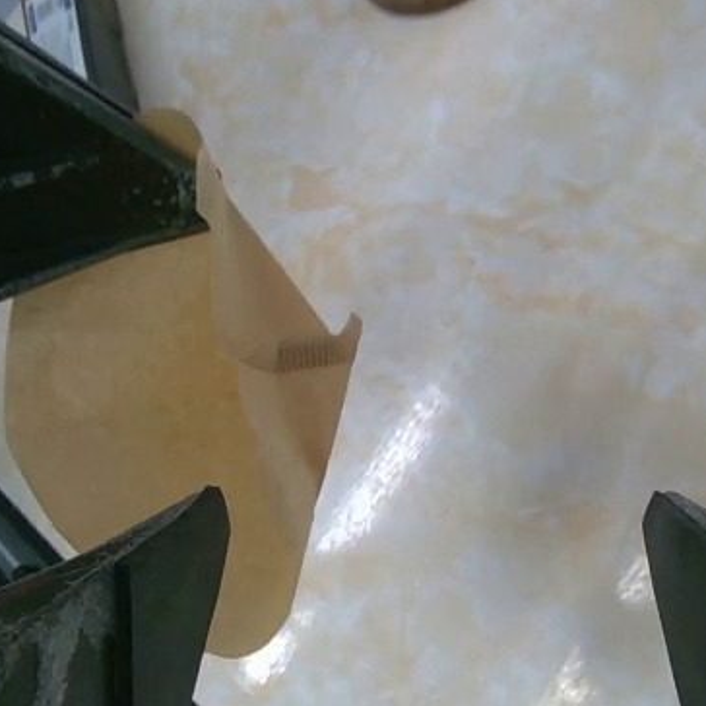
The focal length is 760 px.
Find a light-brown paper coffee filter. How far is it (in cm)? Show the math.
Pixel: (130, 412)
Opposite edges: (70, 276), (307, 535)
Size in the image = sqrt((307 - 70)^2 + (535 - 276)^2) = 351 px
Physical size ≈ 8.4 cm
Distance from the camera = focal length * physical size / size in the image = 760 * 8.4 / 351 = 18.2 cm
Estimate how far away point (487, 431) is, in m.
0.344
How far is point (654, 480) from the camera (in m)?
0.314
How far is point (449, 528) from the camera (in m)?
0.339
